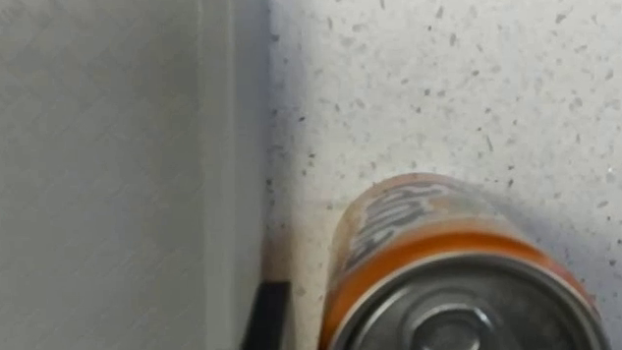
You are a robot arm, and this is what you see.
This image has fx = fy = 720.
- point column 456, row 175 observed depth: 22.5 centimetres
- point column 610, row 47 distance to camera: 21.7 centimetres
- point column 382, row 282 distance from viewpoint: 13.3 centimetres
